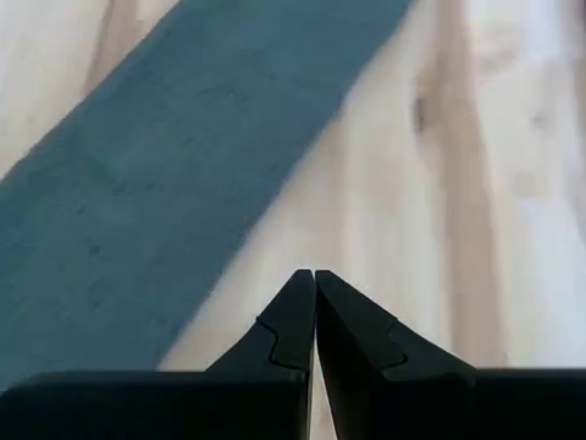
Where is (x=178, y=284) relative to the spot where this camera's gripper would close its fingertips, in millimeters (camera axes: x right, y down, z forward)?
(-62, 12, 80)

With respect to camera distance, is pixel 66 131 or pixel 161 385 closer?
pixel 161 385

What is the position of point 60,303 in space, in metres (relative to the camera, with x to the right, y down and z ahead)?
(-0.108, 0.039, 0.178)

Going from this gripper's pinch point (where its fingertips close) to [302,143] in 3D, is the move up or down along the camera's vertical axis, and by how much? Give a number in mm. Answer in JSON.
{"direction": "up", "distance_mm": 62}

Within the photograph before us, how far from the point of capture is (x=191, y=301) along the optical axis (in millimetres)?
188

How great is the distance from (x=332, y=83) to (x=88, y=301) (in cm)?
18.1

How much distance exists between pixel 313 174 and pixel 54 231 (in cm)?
13.5

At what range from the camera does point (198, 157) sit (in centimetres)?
21.2

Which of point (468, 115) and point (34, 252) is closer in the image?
point (34, 252)

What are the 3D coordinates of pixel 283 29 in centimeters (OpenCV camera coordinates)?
(-0.6, -12.0, 24.8)

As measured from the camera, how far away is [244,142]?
0.220 meters

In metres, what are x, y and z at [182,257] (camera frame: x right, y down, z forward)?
(-0.055, 0.018, 0.194)

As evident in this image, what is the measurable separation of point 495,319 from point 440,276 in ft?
0.119

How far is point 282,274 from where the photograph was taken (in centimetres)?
20.1

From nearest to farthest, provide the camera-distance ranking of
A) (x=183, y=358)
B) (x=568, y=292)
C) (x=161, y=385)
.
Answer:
(x=161, y=385)
(x=183, y=358)
(x=568, y=292)

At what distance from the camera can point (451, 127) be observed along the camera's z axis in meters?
0.246

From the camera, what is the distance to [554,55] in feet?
0.914

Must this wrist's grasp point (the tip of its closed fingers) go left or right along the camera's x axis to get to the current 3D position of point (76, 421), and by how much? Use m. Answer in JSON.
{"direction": "left", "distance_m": 0.026}

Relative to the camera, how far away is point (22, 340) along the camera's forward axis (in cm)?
17.0

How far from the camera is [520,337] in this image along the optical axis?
0.212 meters

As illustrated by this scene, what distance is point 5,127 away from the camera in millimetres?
201

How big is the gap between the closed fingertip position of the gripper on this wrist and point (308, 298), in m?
0.026

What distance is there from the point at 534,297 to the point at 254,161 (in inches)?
6.71

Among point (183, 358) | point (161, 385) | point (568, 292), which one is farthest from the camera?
point (568, 292)

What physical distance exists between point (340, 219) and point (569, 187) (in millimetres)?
148

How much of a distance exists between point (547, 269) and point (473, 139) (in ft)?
0.282
